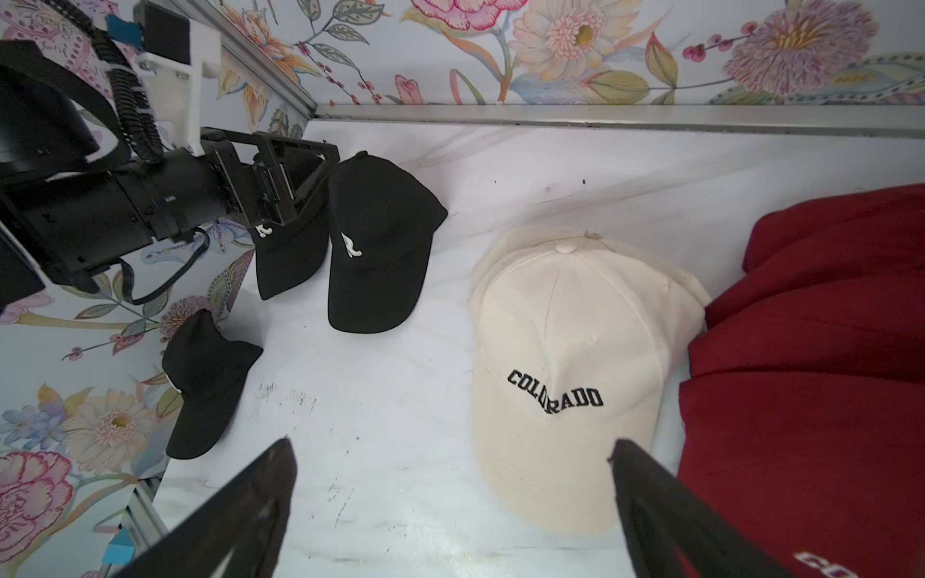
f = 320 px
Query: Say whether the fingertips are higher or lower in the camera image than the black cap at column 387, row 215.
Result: Lower
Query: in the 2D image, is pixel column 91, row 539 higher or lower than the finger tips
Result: Lower
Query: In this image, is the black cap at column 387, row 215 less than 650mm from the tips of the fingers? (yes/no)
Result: Yes
